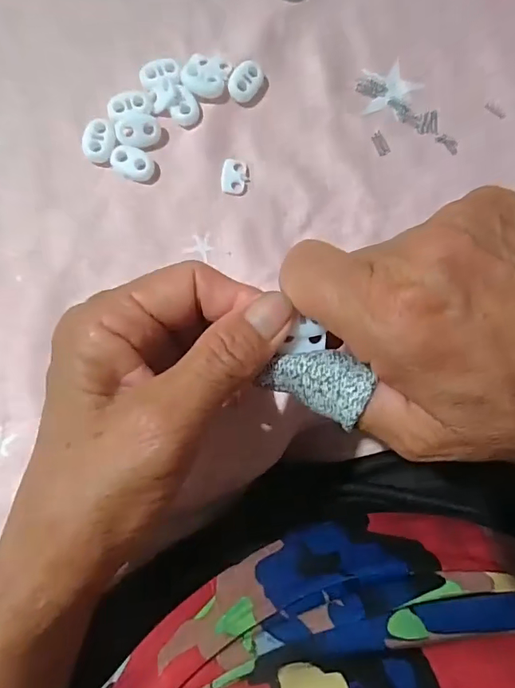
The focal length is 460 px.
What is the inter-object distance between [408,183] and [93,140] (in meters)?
0.17

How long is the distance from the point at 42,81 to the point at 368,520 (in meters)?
0.28

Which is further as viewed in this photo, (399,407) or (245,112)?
(245,112)

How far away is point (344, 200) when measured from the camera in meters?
0.24

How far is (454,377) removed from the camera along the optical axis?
0.13 metres

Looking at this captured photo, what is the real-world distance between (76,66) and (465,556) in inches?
12.18

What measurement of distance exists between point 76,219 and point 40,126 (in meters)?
0.05

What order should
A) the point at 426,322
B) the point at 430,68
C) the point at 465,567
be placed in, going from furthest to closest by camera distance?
the point at 430,68 > the point at 465,567 > the point at 426,322

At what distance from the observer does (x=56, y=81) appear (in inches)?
9.39

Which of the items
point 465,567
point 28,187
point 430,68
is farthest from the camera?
point 430,68

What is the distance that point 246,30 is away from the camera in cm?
24.8

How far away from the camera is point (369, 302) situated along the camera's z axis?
13.2 cm

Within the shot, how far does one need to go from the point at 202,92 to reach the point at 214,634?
0.25m

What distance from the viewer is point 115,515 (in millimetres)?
133

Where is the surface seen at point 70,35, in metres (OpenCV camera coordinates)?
(-0.099, -0.163, 0.242)

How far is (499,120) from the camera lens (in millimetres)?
255

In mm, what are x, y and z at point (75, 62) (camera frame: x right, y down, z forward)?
(-96, -148, 241)

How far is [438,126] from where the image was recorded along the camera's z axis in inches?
9.93

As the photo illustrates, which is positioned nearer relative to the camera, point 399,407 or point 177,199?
point 399,407

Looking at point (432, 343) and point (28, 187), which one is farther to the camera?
point (28, 187)

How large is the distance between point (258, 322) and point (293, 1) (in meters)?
0.21

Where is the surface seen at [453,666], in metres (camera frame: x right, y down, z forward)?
(0.063, 0.104, 0.147)

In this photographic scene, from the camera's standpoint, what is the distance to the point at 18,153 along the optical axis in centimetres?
23.2
